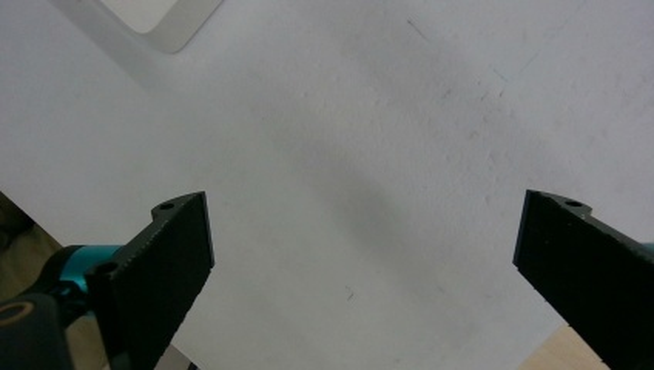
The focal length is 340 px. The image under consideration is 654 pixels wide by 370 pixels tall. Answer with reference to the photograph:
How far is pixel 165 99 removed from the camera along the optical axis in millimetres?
196

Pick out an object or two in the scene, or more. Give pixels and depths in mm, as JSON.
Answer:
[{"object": "strip", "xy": [159, 19], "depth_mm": 164}]

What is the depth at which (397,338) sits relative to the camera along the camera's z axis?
20.4 centimetres

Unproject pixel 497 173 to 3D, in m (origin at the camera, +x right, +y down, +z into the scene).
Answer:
(0.099, -0.007, 0.193)

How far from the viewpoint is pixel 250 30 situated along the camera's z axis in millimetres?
191

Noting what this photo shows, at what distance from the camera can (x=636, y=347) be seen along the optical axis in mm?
64

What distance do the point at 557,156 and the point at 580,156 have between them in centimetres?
1.3

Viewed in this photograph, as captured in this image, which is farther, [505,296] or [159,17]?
[505,296]

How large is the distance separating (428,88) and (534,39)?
0.065m

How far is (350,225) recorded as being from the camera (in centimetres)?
19.9

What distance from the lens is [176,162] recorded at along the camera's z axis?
19.9 cm

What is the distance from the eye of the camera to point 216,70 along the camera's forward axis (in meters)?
0.194

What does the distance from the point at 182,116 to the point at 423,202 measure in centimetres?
15.0

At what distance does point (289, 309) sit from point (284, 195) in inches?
2.77

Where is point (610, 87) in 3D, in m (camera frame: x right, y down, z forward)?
(0.159, -0.055, 0.186)

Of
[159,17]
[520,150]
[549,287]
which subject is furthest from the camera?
[520,150]

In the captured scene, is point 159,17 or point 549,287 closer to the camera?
point 549,287

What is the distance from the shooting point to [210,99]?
0.640 ft
